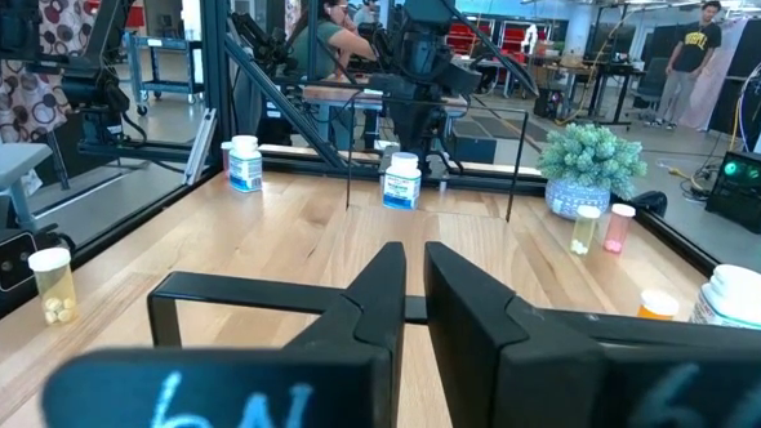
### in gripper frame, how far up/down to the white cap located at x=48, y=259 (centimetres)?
Go 11.3 cm down.

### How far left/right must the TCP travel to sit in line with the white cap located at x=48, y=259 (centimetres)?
Something like 27.8 cm to the left.

